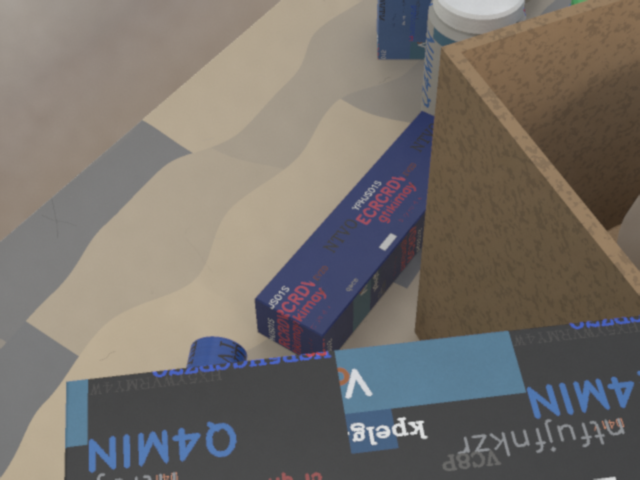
quick q: the box at pixel column 352, row 251 under 40 cm from the cam? Answer: no
Could you estimate how far the point at column 599, row 137 is from the camera, in centimetres? No need to be exact. Answer: 58 cm
Is it the point at column 454, row 237 or the point at column 637, row 188 that's farther from the camera? Answer: the point at column 637, row 188
how far between the box at pixel column 352, row 251 and the point at column 599, row 137
(Unit: centimetres) No need to be exact. Answer: 16 cm
Please tell me the depth of the point at column 421, row 304 as seen from the camera. (Unit: centimetres) No need to be exact. Answer: 63 cm
depth from camera for the point at column 405, row 217
(Unit: centimetres) No need to be exact. Answer: 67 cm
How much distance separates the camera from the point at column 356, row 239, in centimetres? No need to be exact. Answer: 66 cm
Could you estimate how far the point at column 638, row 123 is from the camera, in centimetres? No need to be exact. Answer: 59 cm
